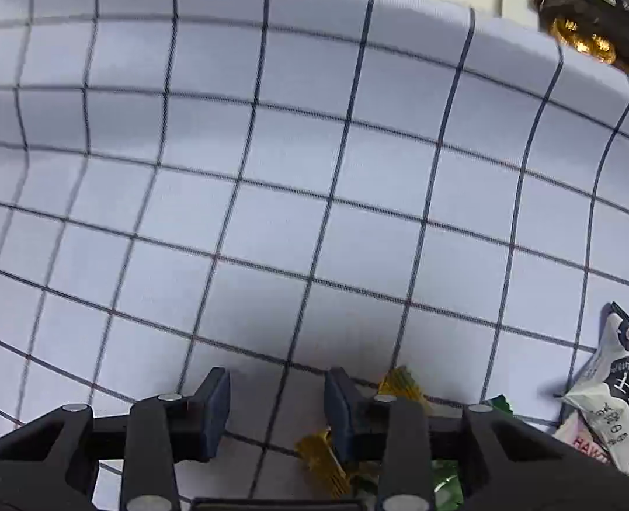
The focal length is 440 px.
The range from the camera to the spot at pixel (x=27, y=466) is 0.06 m.
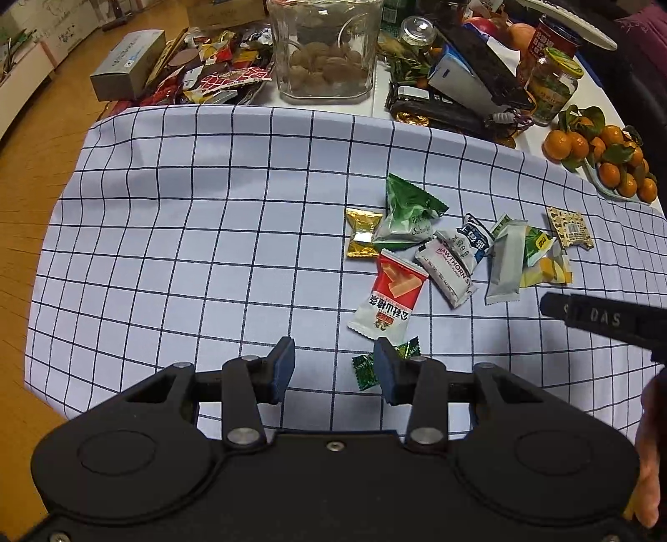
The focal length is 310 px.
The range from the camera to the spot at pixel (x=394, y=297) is 0.26 m.
